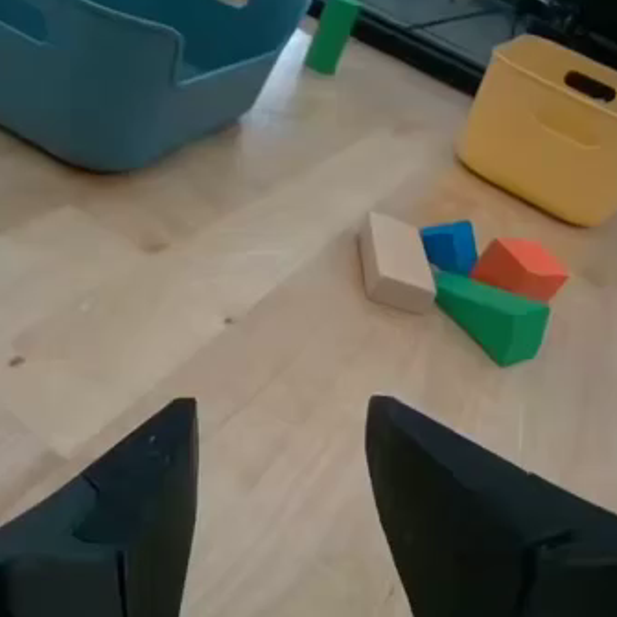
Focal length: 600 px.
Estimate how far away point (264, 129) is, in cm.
39.0
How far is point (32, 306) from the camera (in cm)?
20.9
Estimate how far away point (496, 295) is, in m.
0.281
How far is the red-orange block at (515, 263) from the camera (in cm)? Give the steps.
Actual size ~ 4.0 cm
Edge pixels: (484, 253), (564, 280)
Size in the image = sqrt((564 - 484)**2 + (280 - 253)**2) = 84 px
Distance from the camera = focal length * actual size / size in the image = 600 * 4.0 / 84 = 28.6 cm
